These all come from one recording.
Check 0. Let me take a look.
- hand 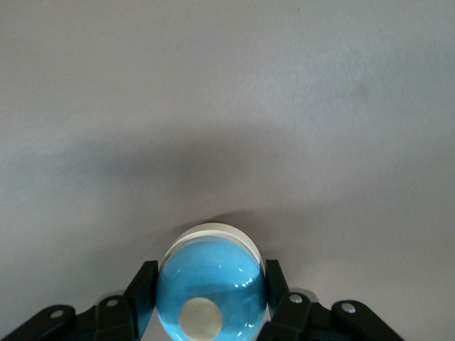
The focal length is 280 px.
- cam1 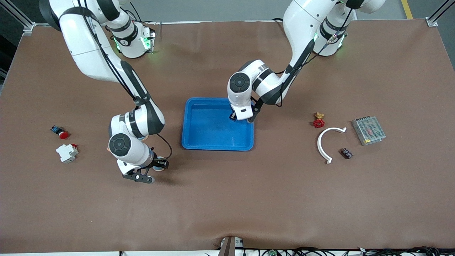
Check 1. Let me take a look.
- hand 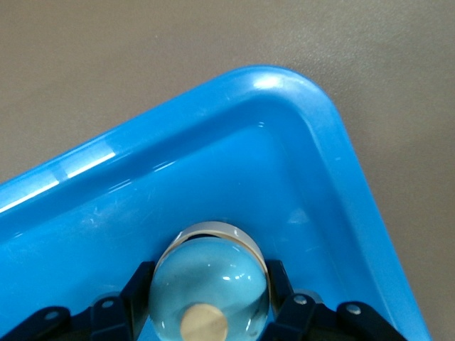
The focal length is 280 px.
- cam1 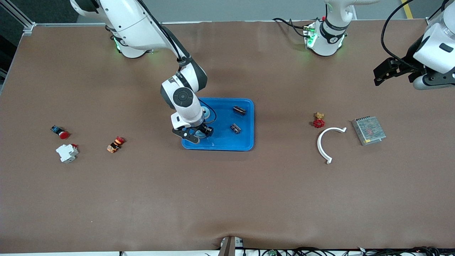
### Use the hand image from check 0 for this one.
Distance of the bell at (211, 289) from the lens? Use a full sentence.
Relative to the camera, the bell at (211, 289) sits at a depth of 12.0cm.

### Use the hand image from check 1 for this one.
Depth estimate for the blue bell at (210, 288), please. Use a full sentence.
The camera is separated from the blue bell at (210, 288) by 11.4cm.

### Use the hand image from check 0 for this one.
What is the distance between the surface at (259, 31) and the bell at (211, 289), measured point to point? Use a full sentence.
From the surface at (259, 31) to the bell at (211, 289) it is 13.9cm.

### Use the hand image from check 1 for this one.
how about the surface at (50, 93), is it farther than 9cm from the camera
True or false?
true

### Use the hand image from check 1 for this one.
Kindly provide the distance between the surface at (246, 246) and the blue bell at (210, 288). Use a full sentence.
The estimated distance from the blue bell at (210, 288) to the surface at (246, 246) is 2.9cm.

